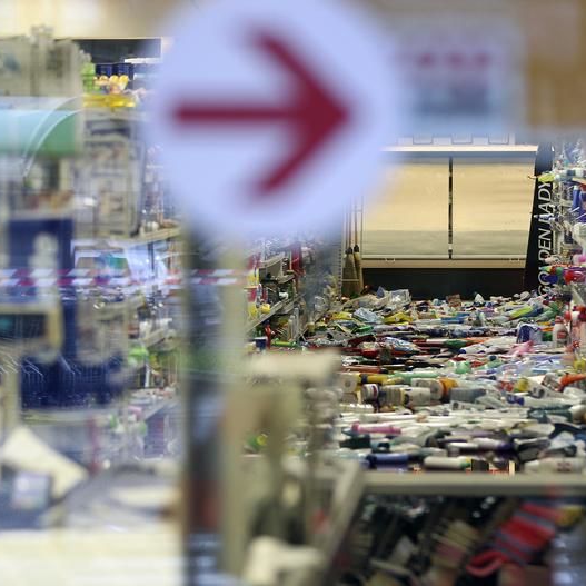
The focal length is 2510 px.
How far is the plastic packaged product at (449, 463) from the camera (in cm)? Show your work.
Edges: (422, 462), (471, 464)
True size ~ 19.0 cm
Size in the image = sqrt((471 - 422)**2 + (464 - 462)**2) = 49 px
Depth = focal length * true size / size in the image = 2510 * 19.0 / 49 = 973.3 cm
